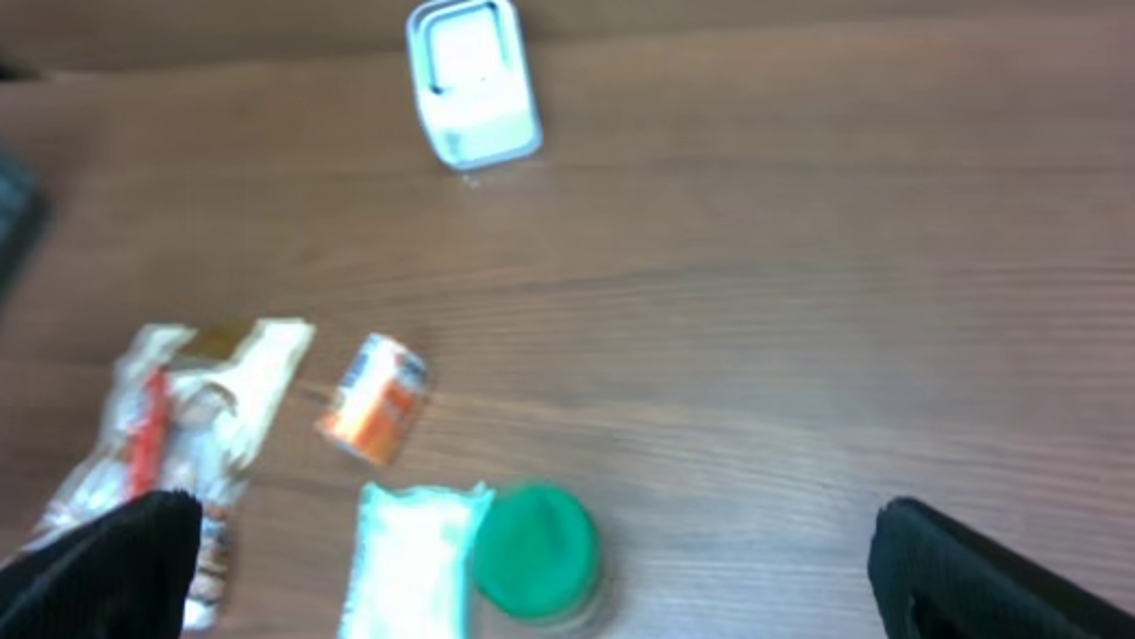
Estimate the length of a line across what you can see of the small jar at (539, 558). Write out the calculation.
True size ≈ 6.6 cm
Endpoints: (470, 569), (601, 550)
Size in pixels = √((601 - 470)² + (569 - 550)²) = 132 px
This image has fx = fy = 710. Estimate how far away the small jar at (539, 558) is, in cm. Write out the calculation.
Depth = focal length · true size / size in pixels = 710 · 6.6 / 132 = 35.5 cm
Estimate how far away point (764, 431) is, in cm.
43.7
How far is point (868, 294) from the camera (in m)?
0.469
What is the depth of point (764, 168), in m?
0.545
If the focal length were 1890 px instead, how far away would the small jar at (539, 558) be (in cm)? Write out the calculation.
Depth = focal length · true size / size in pixels = 1890 · 6.6 / 132 = 94.5 cm
